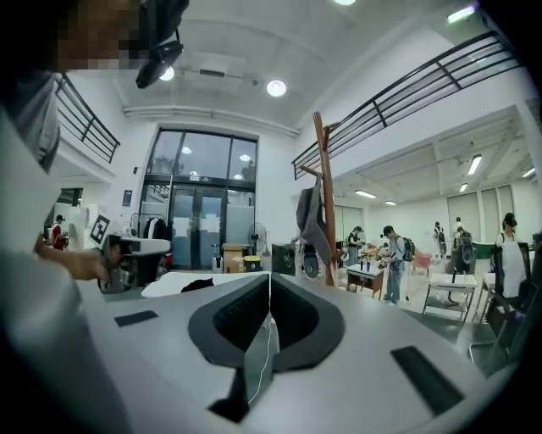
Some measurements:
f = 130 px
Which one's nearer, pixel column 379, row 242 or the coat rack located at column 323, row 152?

Of pixel column 379, row 242 and the coat rack located at column 323, row 152, nearest the camera position is the coat rack located at column 323, row 152.

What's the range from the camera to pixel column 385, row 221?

The camera sees pixel column 385, row 221 at a depth of 4.98 metres.

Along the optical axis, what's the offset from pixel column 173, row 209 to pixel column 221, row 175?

From the camera, pixel column 221, row 175 is more distant than pixel column 173, row 209 by 0.65 metres.

